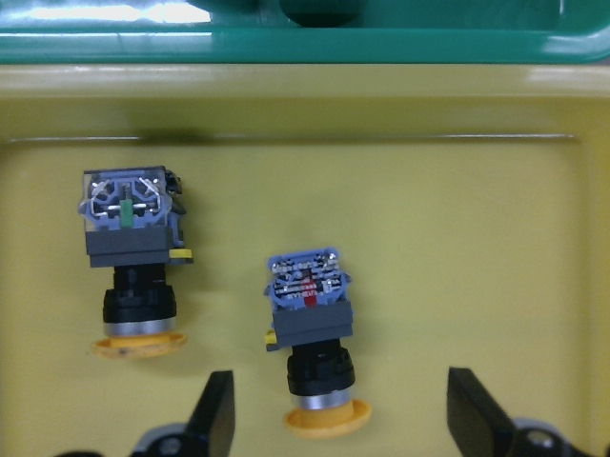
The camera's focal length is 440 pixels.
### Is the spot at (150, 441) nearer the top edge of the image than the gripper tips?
No.

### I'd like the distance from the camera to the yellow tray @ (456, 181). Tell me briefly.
The yellow tray sits about 21.3 cm away.

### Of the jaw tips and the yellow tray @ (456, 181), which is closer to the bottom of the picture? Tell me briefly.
The jaw tips are nearer the bottom of the picture than the yellow tray @ (456, 181).

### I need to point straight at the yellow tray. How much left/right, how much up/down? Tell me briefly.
Shift 6.0 cm right and 7.6 cm up.

